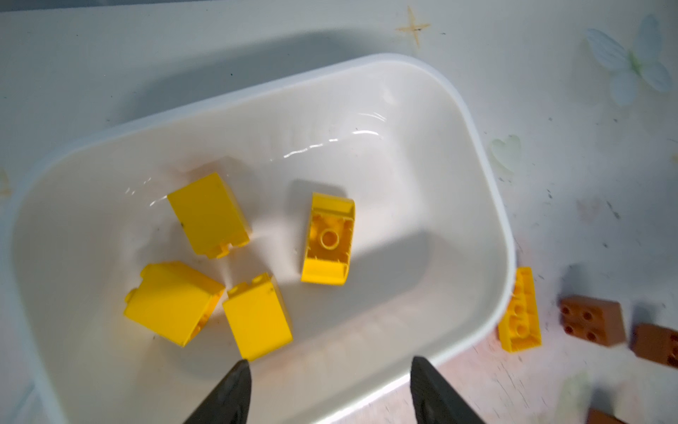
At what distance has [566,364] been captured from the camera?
0.731ft

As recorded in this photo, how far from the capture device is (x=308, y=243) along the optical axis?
0.161 meters

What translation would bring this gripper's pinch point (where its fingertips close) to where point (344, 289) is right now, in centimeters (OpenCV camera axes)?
(1.2, -0.8, 9.4)

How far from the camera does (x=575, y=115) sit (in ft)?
0.776

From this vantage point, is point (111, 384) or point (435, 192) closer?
point (111, 384)

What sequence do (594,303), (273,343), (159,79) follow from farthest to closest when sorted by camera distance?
(594,303), (159,79), (273,343)

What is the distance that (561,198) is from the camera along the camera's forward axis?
0.752 feet

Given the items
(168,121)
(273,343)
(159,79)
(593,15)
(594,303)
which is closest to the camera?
(168,121)

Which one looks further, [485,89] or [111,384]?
[485,89]

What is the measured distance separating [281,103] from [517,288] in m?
0.232

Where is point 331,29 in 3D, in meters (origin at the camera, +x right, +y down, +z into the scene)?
(0.001, -0.158, 0.199)

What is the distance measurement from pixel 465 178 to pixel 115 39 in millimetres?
263

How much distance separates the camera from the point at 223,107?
118mm

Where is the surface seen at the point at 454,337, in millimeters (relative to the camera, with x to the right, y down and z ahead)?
(72, 57, 139)

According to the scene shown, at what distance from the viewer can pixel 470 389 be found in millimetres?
206

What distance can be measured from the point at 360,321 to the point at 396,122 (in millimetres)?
146

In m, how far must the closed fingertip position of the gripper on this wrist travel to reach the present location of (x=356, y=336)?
0.092

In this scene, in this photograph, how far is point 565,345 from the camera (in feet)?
0.734

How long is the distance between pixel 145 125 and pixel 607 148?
0.391m

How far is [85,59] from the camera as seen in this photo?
169mm

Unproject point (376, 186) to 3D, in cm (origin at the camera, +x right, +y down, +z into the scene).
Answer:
(3.8, -3.4, 19.5)

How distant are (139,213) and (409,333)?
0.198 metres

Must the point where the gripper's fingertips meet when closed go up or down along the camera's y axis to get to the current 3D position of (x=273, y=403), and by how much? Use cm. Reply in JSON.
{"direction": "down", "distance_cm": 4.6}

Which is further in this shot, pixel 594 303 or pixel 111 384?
pixel 594 303

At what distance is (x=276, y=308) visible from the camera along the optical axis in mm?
150

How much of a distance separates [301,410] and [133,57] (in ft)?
0.819

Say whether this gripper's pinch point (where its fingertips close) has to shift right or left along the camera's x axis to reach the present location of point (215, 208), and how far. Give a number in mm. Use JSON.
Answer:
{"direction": "left", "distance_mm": 70}
